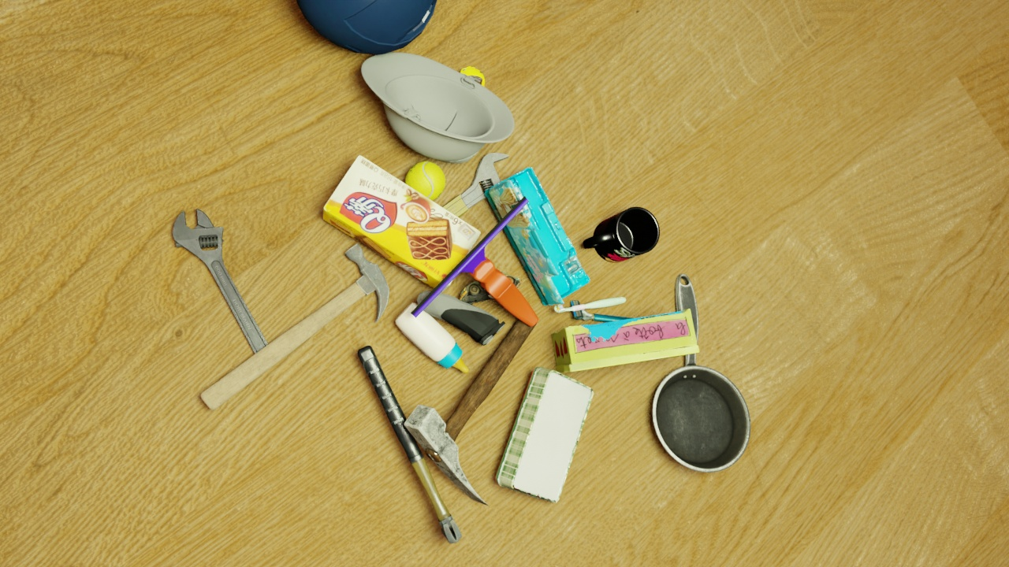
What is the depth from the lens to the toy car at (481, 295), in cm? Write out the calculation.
Edge pixels: (458, 297), (520, 280)
Physical size across the line of sight: about 10.7 cm
Size in pixels = sqrt((520 - 458)^2 + (297 - 280)^2) = 64 px
Focal length: about 720 px
Distance from the camera = focal length * physical size / size in pixels = 720 * 10.7 / 64 = 120.4 cm
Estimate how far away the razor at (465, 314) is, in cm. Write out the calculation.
Edge pixels: (421, 292), (495, 334)
Physical size across the line of sight: about 13.9 cm
Size in pixels = sqrt((495 - 421)^2 + (334 - 292)^2) = 85 px
Distance from the camera = focal length * physical size / size in pixels = 720 * 13.9 / 85 = 117.7 cm
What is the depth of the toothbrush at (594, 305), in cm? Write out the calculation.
Edge pixels: (553, 310), (626, 300)
Physical size across the line of sight: about 12.8 cm
Size in pixels = sqrt((626 - 553)^2 + (310 - 300)^2) = 74 px
Distance from the camera = focal length * physical size / size in pixels = 720 * 12.8 / 74 = 124.5 cm
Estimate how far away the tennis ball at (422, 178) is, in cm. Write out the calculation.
Edge pixels: (411, 167), (444, 189)
Physical size across the line of sight: about 6.5 cm
Size in pixels = sqrt((444 - 411)^2 + (189 - 167)^2) = 40 px
Distance from the camera = focal length * physical size / size in pixels = 720 * 6.5 / 40 = 117.0 cm
